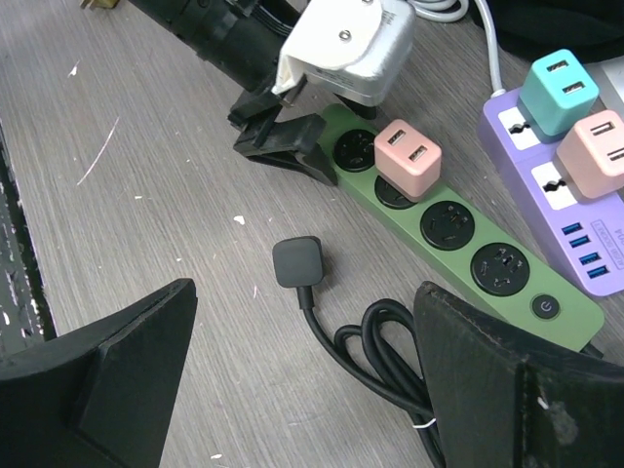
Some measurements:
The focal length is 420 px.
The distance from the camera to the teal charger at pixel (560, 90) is 0.26 m.
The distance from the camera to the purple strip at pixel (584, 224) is 0.27 m.
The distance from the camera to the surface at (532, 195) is 0.29 m.
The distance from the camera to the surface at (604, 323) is 0.28 m.
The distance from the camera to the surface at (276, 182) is 0.36 m.
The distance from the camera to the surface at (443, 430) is 0.12 m.
